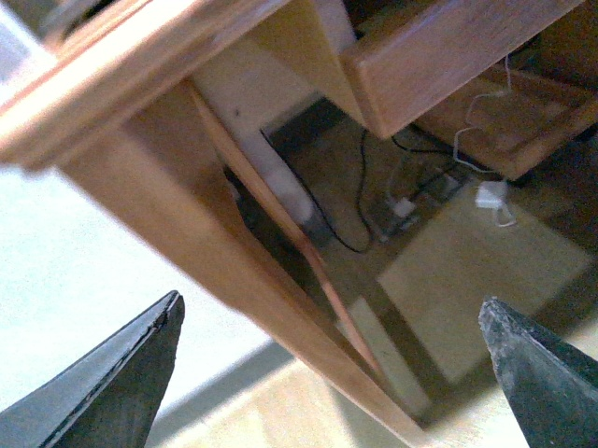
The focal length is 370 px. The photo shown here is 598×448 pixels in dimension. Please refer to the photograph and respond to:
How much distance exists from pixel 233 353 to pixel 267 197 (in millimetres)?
300

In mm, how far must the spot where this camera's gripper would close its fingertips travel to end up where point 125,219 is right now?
102

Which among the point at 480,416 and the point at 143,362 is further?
the point at 480,416

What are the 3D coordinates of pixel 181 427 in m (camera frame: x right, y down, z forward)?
(-0.232, 0.392, 0.733)

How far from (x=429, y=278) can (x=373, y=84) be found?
0.767m

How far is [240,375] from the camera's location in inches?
28.64

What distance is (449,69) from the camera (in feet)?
0.575

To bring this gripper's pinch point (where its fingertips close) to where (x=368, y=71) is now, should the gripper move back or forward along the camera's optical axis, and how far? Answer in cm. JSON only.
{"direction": "forward", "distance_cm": 6.3}

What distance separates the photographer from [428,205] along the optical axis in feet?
3.281

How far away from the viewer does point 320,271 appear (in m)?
0.686

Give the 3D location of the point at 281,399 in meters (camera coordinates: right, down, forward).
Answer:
(-0.035, 0.355, 0.772)

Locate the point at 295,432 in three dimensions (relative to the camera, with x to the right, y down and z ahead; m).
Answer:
(-0.006, 0.399, 0.727)

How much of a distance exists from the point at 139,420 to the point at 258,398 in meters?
0.792

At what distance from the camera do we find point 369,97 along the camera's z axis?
0.174m

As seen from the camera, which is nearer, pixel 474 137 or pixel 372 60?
pixel 372 60

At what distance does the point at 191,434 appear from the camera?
748 mm

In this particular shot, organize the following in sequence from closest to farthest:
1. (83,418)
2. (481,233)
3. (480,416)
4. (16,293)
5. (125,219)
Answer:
1. (83,418)
2. (125,219)
3. (16,293)
4. (480,416)
5. (481,233)

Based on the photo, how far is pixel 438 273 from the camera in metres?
0.860

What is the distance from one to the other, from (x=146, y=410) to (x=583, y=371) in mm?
90

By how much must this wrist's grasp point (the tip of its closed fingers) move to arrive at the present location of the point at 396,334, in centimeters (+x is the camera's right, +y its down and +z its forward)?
(20.5, 20.9, 71.3)

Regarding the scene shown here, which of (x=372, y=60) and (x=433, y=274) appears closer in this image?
(x=372, y=60)

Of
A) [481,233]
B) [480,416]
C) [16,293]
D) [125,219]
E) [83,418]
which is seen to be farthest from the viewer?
[481,233]

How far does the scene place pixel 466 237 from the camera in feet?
2.874

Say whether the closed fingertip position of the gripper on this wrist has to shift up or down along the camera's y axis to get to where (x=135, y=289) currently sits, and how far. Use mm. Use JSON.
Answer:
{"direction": "down", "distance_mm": 65}

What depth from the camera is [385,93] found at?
17.3 cm

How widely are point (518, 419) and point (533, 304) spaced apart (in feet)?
2.446

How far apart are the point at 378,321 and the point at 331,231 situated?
248mm
